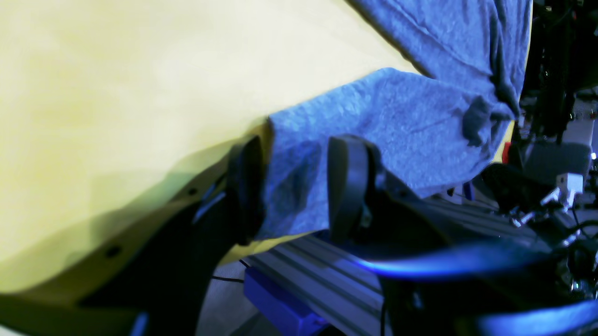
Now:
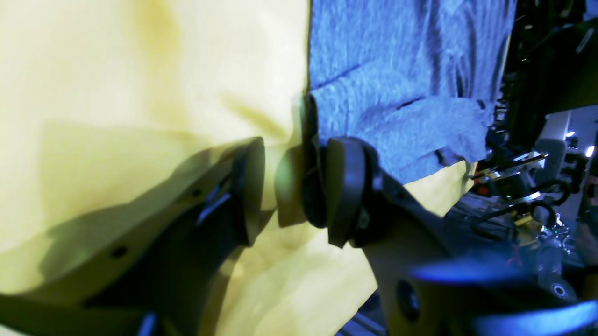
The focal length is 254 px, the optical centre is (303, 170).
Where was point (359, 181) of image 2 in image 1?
moved
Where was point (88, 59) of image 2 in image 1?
out of view
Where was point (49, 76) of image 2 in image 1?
out of view
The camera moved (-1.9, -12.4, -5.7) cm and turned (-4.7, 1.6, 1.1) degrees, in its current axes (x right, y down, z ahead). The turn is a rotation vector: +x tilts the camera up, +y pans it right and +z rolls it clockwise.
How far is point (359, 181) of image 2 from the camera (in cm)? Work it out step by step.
Match in image 1: it moved, so can't triangulate
Depth by eye ~ 8.8 cm
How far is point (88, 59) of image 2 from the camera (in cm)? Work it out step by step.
Match in image 1: out of view, so can't triangulate
Depth by eye ~ 7.1 cm
